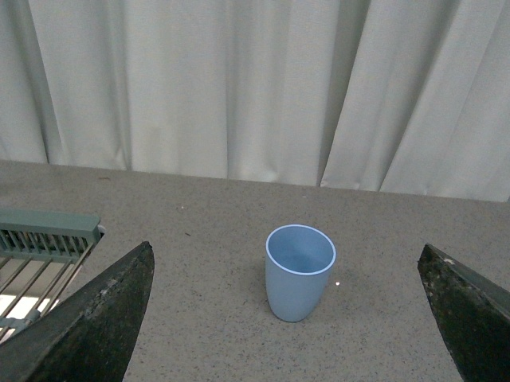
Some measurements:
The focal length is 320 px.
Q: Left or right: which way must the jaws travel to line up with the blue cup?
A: right
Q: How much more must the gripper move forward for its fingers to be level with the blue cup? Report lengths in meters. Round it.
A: 0.24 m
